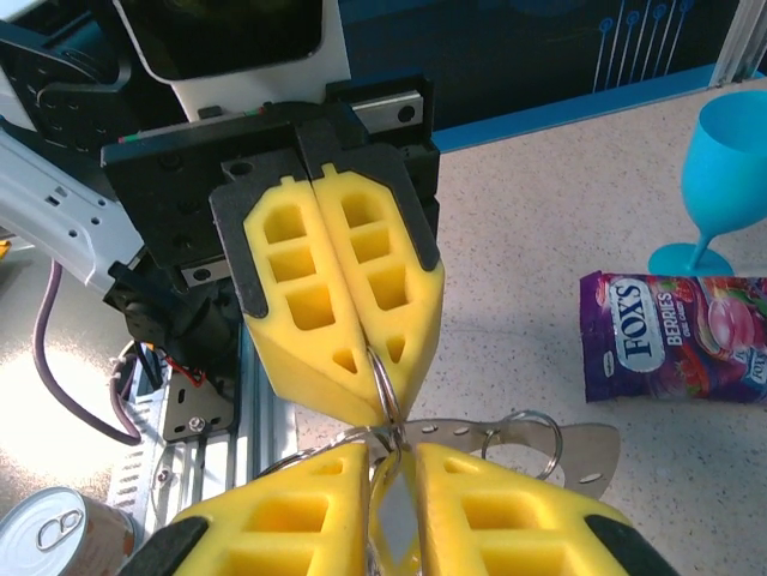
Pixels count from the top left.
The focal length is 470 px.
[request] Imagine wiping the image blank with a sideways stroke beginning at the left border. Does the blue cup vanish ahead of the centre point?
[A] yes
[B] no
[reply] [B] no
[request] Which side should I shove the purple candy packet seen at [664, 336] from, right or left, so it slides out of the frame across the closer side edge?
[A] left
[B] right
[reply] [A] left
